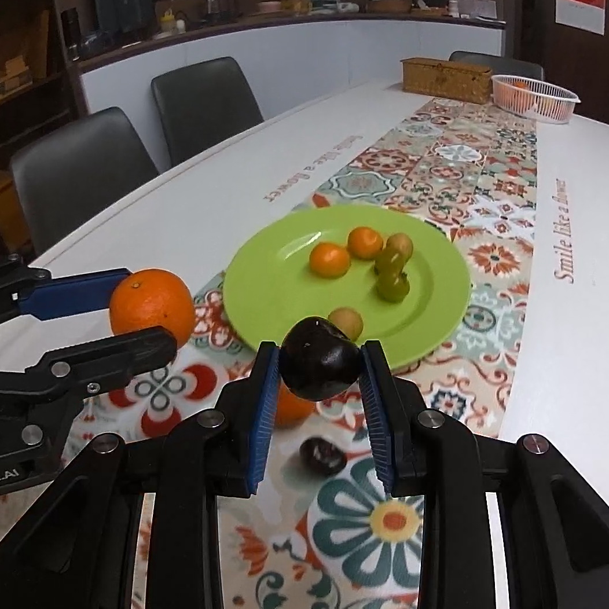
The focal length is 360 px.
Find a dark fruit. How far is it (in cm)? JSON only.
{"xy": [319, 369], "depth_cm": 10.5}
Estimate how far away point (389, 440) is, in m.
0.07
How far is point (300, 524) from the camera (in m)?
0.17
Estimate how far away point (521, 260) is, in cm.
33.4
